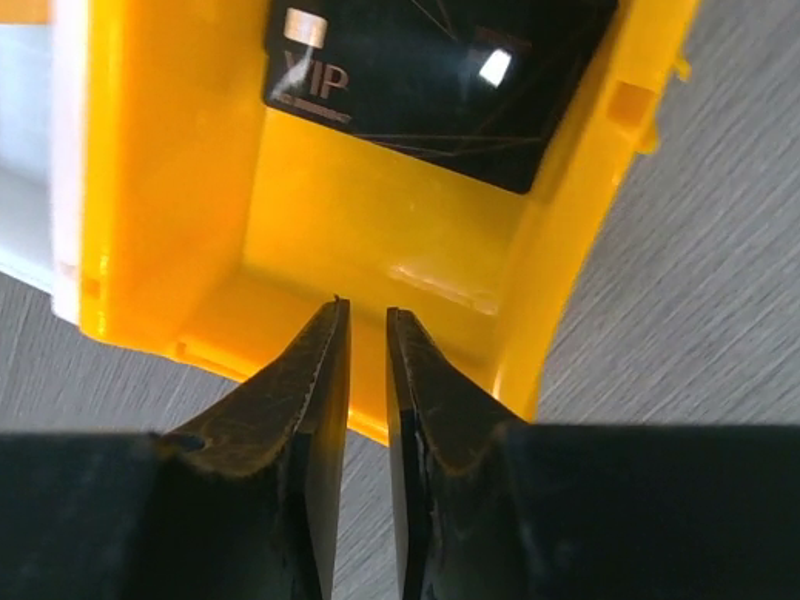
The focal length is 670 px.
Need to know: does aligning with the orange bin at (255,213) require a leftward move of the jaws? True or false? true
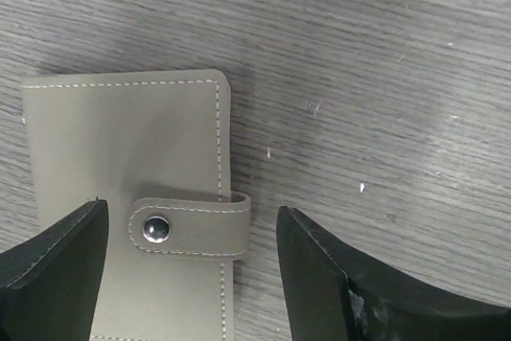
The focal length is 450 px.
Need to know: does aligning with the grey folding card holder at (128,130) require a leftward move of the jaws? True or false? true
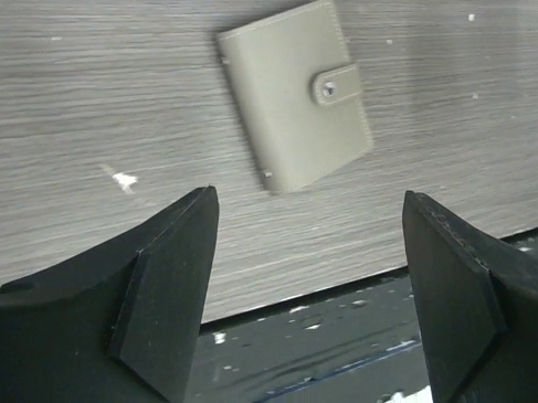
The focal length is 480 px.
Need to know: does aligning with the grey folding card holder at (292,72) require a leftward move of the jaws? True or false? true
